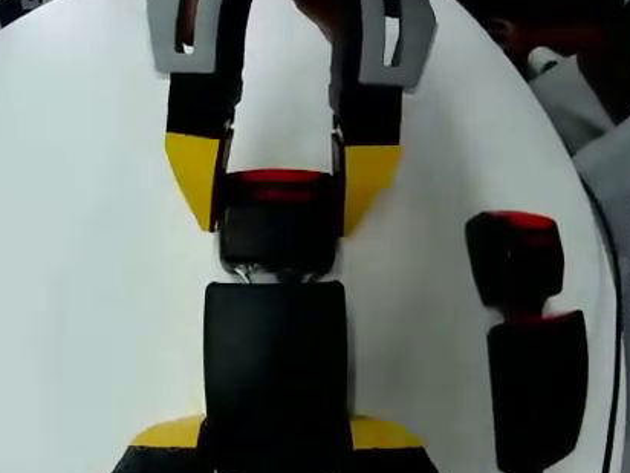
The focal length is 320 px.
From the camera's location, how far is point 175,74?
0.094m

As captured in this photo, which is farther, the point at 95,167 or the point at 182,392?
the point at 95,167

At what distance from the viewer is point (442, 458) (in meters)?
0.114

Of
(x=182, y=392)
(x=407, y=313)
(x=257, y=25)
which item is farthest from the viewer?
(x=257, y=25)

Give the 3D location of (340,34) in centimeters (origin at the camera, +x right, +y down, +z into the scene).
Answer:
(1.1, -7.3, 10.1)

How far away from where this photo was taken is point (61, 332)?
11.9cm

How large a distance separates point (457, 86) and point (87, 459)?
33.5cm

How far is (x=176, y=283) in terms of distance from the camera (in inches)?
5.38

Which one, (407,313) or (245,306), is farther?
(407,313)

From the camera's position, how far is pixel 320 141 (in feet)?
0.585

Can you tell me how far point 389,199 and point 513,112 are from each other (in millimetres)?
161

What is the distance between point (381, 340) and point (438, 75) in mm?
206

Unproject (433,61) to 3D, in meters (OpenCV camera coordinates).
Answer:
(0.103, -0.146, 0.233)

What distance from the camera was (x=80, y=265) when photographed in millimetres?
135

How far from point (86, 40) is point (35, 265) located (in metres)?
0.261

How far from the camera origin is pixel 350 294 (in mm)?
142

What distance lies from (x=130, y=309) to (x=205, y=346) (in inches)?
2.23

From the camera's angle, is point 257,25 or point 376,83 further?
point 257,25

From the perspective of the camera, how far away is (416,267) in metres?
0.151

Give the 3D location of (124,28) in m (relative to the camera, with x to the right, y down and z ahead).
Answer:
(-0.183, -0.219, 0.238)

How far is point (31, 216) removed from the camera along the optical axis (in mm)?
143

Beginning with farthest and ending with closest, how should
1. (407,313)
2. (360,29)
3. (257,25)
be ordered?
(257,25) → (407,313) → (360,29)

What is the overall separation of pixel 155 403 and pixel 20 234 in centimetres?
13.7
